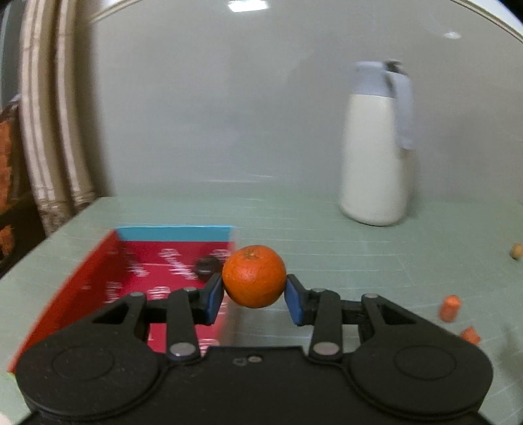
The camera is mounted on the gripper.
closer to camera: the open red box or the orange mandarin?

orange mandarin

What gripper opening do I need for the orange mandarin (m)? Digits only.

0.035

